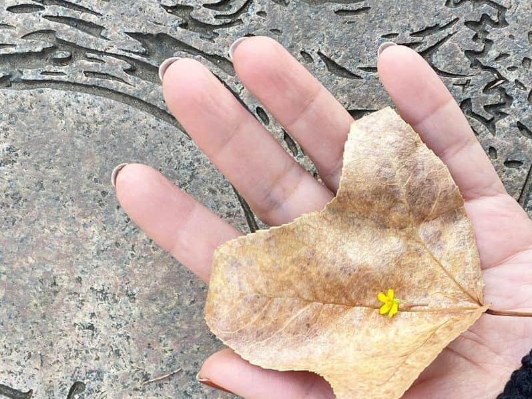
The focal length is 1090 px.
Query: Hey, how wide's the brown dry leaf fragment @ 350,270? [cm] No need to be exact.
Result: 9 cm
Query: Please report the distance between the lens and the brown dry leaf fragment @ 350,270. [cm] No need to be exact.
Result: 37 cm
